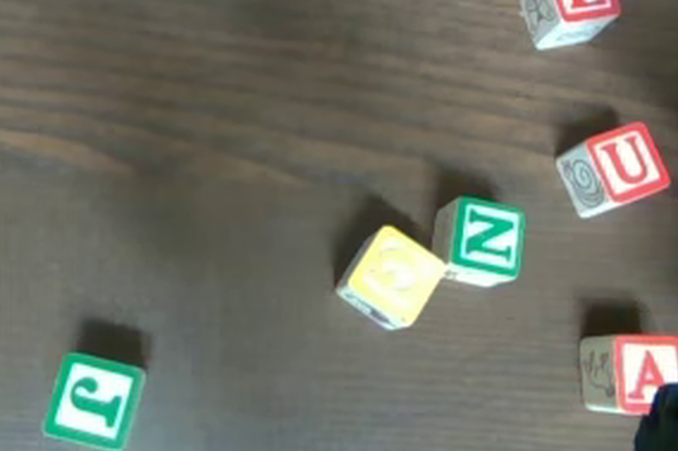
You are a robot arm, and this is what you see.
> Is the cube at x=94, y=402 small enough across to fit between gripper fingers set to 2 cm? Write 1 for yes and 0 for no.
0
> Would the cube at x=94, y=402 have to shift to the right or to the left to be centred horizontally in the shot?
Right.
